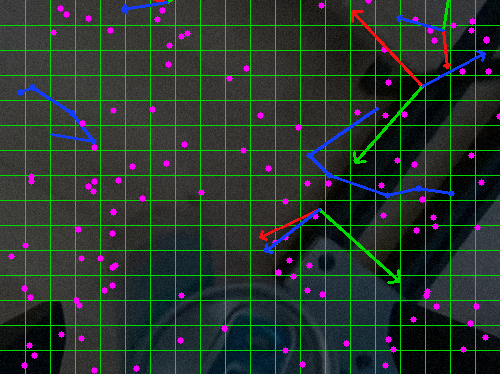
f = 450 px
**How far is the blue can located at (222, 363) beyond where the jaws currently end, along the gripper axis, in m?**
0.014m

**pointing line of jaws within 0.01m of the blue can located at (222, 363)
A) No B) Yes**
A) No

